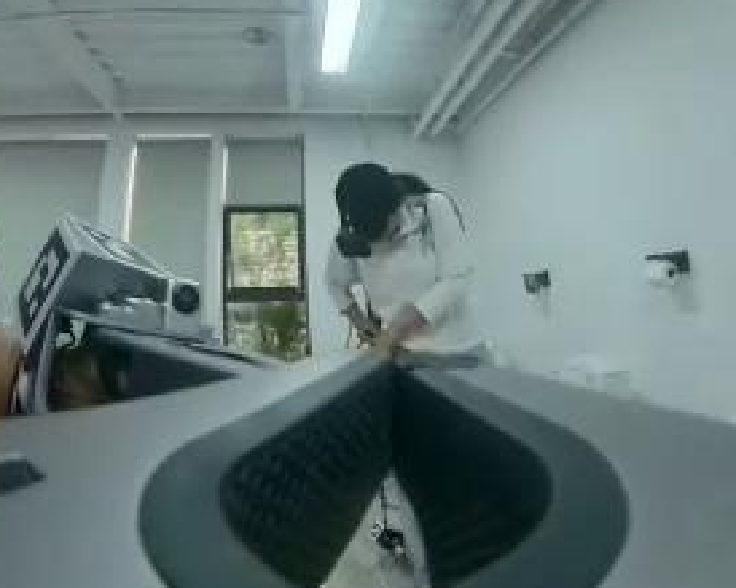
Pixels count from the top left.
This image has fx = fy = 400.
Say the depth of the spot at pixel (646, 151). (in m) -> 1.49 m
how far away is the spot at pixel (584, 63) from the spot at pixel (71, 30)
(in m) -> 3.45 m
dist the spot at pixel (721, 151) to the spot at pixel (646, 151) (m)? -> 0.38 m
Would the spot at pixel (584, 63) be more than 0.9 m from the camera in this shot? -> yes
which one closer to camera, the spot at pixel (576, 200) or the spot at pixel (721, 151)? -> the spot at pixel (721, 151)
